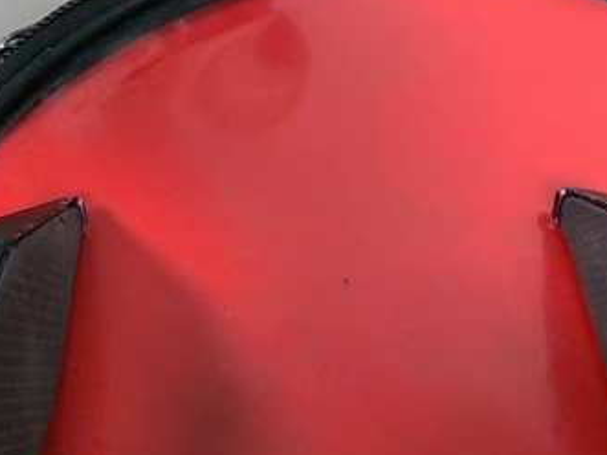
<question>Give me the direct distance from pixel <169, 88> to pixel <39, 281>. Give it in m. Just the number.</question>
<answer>0.042</answer>
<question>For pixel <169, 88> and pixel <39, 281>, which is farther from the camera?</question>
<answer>pixel <169, 88></answer>
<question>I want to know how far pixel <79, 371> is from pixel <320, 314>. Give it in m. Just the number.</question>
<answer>0.033</answer>
